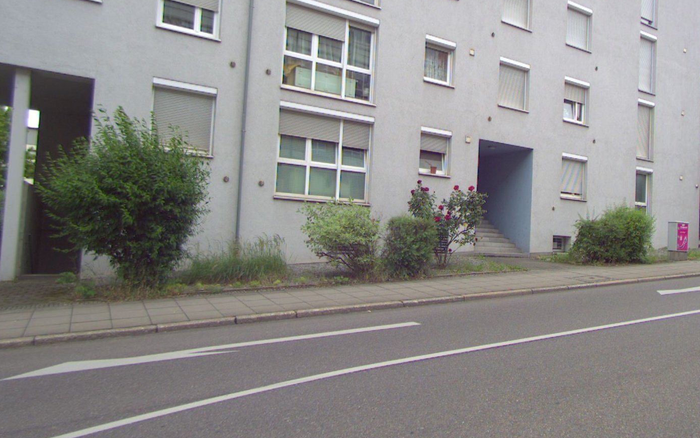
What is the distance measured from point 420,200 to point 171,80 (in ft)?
21.9

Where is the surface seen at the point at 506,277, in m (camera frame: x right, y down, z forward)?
(3.67, 1.31, 11.47)

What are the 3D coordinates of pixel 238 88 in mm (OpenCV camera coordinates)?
(-2730, -3113, 12483)

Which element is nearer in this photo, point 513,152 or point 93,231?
point 93,231

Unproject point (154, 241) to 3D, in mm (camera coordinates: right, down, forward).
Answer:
(-3447, 375, 9142)

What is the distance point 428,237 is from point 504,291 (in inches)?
97.6

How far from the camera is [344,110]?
45.1 ft

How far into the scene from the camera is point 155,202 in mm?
9086

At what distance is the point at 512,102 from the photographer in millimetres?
16773

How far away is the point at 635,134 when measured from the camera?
1995cm

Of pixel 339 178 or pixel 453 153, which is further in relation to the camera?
pixel 453 153

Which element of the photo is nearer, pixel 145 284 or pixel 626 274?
pixel 145 284

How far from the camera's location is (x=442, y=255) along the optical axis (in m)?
13.4

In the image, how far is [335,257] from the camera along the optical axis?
1154 centimetres

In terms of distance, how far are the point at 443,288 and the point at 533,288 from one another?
223 centimetres

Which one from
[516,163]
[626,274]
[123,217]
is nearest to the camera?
[123,217]

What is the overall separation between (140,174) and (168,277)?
6.47 ft

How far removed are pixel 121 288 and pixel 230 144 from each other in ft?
14.9

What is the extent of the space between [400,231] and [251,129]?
451 cm

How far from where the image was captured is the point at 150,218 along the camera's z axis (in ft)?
29.9

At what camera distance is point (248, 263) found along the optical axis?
10681 millimetres

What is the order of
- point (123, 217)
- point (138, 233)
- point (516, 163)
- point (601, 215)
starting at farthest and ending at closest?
point (516, 163)
point (601, 215)
point (138, 233)
point (123, 217)

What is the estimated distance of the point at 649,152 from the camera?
20188 millimetres
